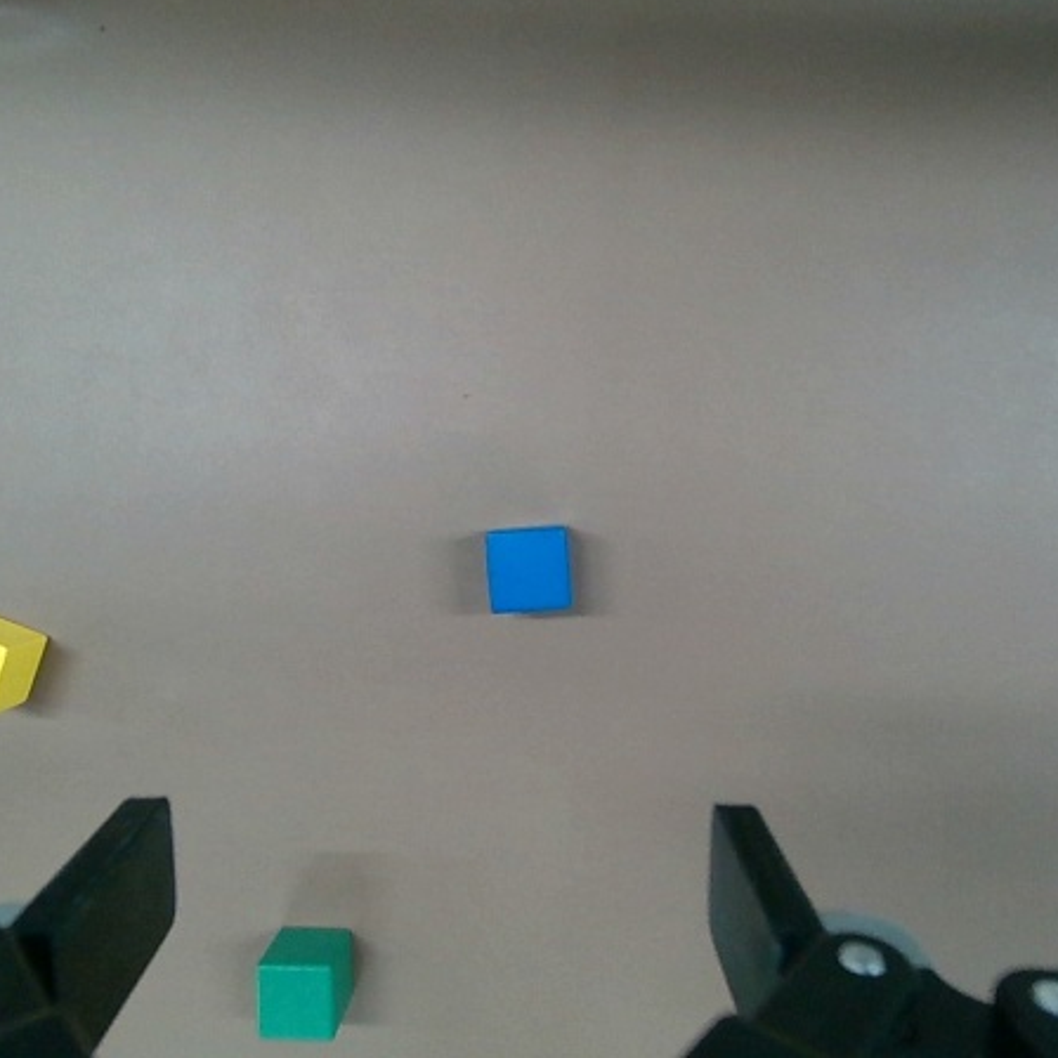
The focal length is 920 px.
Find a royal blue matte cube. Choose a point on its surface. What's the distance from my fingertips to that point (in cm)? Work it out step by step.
Where the fingertips would meet: pixel (451, 827), depth ≈ 16.4 cm
Royal blue matte cube: pixel (530, 567), depth ≈ 55.6 cm
Forward = object depth - fingertip depth = 55.6 - 16.4 = 39.2 cm
Right of the fingertips ≈ 2.2 cm
Down from the fingertips ≈ -1.5 cm
Total distance = √(forward² + right² + down²) = √(39.2² + 2.2² + (-1.5)²) = 39.3 cm
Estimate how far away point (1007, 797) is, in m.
0.59
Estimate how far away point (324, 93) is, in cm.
61.0
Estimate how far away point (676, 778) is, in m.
0.60
